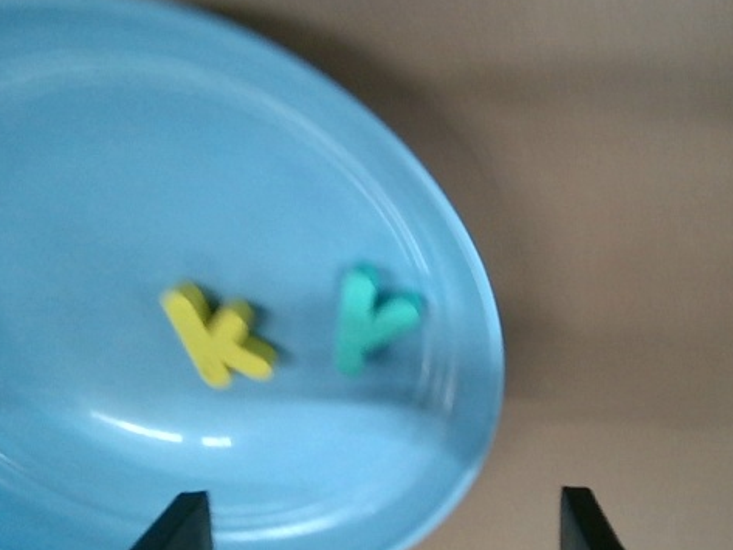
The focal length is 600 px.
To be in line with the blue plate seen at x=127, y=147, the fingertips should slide 6.5 cm left.
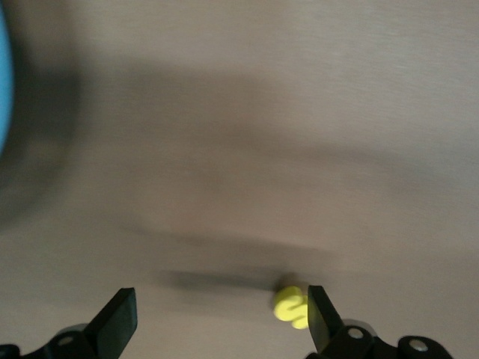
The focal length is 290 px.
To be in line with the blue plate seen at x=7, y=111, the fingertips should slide 8.0 cm left.
